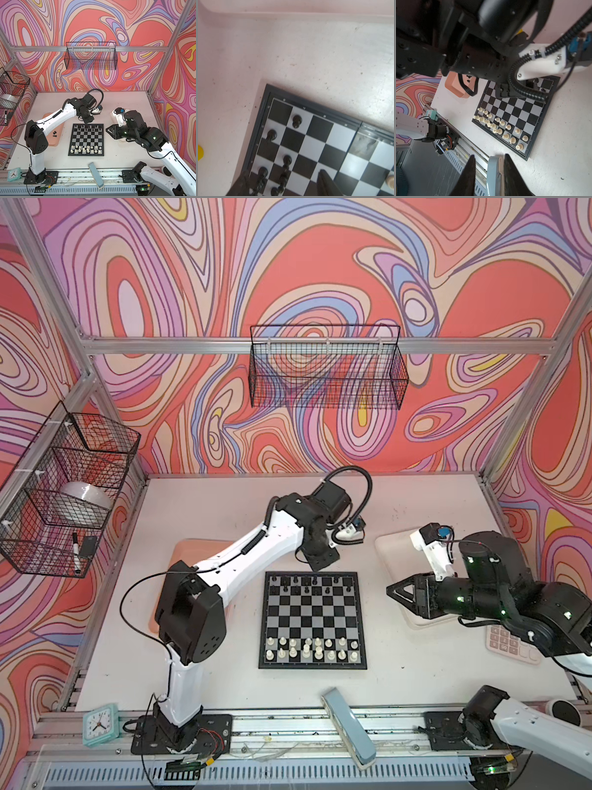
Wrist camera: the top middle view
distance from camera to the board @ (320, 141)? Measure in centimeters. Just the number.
19.1
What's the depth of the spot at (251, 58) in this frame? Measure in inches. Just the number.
7.9
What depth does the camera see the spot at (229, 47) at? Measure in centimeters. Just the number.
20.1
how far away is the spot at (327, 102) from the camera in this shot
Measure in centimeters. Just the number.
20.3
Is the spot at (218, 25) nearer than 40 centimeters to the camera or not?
Yes.
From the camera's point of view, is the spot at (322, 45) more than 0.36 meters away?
No.
